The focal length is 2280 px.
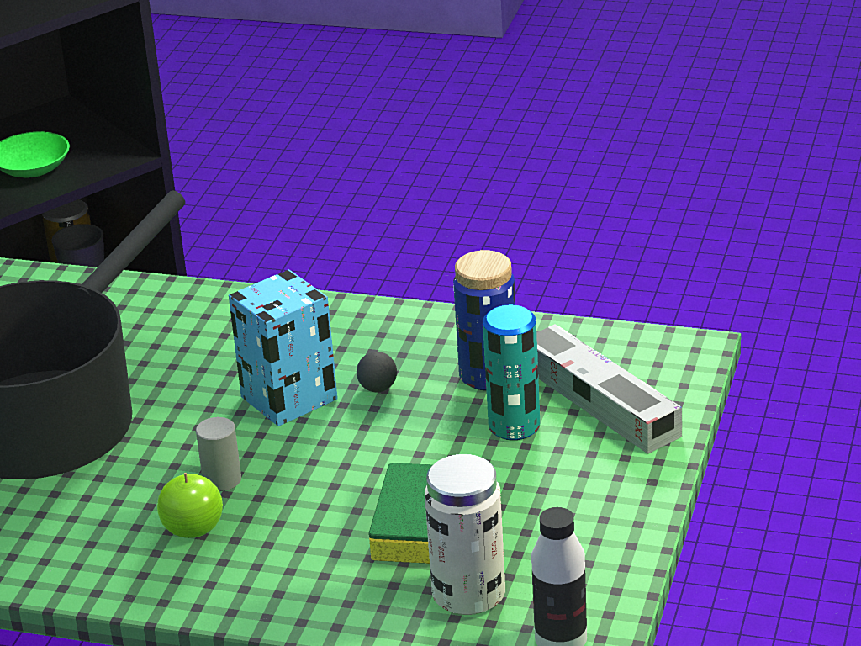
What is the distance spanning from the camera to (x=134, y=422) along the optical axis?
237.8cm

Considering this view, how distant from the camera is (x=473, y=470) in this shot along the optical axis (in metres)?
2.038

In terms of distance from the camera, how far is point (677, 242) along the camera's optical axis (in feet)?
13.910

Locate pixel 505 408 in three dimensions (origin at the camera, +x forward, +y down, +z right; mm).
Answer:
(2287, 86, 75)

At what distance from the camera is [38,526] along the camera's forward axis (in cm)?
223.7

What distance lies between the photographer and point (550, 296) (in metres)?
4.108

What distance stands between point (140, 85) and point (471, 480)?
1542mm

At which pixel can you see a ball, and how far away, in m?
(377,372), 2.372 m

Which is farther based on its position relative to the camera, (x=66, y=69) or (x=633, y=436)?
(x=66, y=69)

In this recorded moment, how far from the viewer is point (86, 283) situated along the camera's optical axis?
94.34 inches

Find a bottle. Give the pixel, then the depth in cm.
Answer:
(558, 582), 198.9 cm

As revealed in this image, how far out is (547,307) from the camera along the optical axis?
4078 millimetres

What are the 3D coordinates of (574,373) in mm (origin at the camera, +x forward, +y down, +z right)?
(2339, 52, 148)

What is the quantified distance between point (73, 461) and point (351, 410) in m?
0.291

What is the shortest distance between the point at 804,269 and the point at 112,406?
2.079 metres

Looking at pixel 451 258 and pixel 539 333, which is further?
pixel 451 258

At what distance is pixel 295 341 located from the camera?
2322 millimetres

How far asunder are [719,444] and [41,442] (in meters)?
1.659
